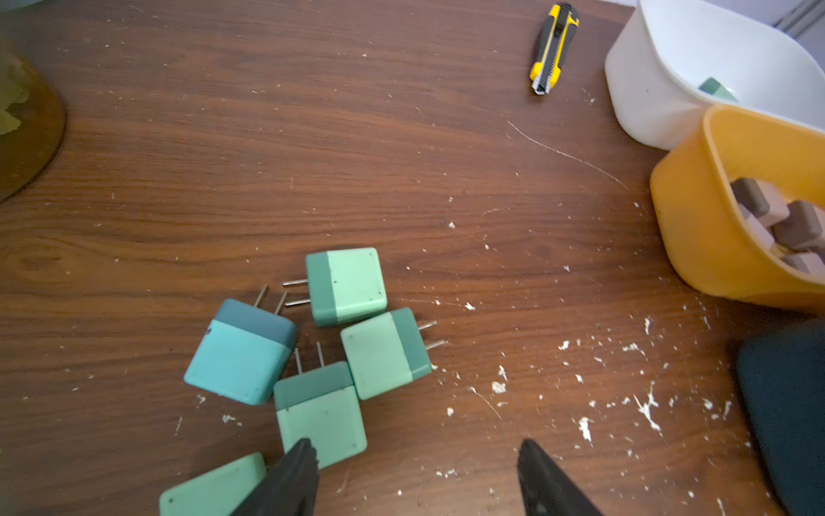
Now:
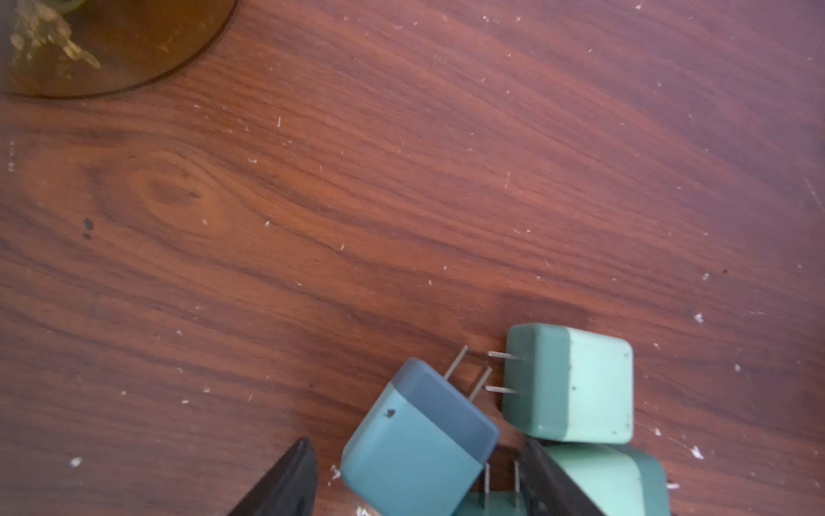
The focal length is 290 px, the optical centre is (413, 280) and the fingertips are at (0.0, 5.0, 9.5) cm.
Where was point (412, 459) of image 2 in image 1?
[229, 353]
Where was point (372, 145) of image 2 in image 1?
[186, 190]
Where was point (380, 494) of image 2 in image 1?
[212, 380]
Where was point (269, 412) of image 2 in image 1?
[142, 375]
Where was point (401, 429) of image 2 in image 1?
[218, 338]
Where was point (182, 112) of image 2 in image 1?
[37, 210]
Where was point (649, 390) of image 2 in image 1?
[425, 279]
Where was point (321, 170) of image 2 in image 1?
[150, 216]
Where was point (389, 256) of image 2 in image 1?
[213, 253]
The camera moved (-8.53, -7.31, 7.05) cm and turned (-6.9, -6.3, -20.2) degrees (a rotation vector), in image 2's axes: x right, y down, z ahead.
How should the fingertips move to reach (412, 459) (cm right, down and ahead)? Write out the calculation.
Same point in image 1: (229, 353)
Lens distortion: small
Without the rotation = (229, 353) rotated by (6.9, 6.3, 20.2) degrees = (265, 257)
Shift in y = 257 - 459 = -202 px
Pixels from centre = 257 - 280 = -23 px
Depth = (focal length * move down - pixels from centre * move ahead) / shift = (290 * (-7.31) - (-23) * 7.05) / (-202) = (-2119.9 - (-162.15)) / (-202) = -1957.75 / (-202) = 9.7 cm
Right of the camera ≈ 0.0 cm
Down from the camera ≈ 5.6 cm
Offset = (right, down, depth) - fingertips = (0.0, 5.6, 9.7) - (0.0, 5.0, 9.5) = (0.0, 0.6, 0.2) cm
Would closing now pinch that exact spot? yes
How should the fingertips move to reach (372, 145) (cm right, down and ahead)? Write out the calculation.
Same point in image 1: (186, 190)
Lens distortion: small
Without the rotation = (186, 190) rotated by (6.9, 6.3, 20.2) degrees = (271, 90)
Shift in x = 271 - 372 = -101 px
Pixels from centre = 271 - 413 = -142 px
Depth = (focal length * move right - pixels from centre * move ahead) / shift = (290 * (-8.53) - (-142) * 7.05) / (-101) = (-2473.7 - (-1001.1)) / (-101) = -1472.6 / (-101) = 14.6 cm
Right of the camera ≈ -2.0 cm
Down from the camera ≈ -6.3 cm
Offset = (right, down, depth) - fingertips = (-2.0, -6.3, 14.6) - (0.0, 5.0, 9.5) = (-2.0, -11.3, 5.1) cm
Would closing now pinch that exact spot? no
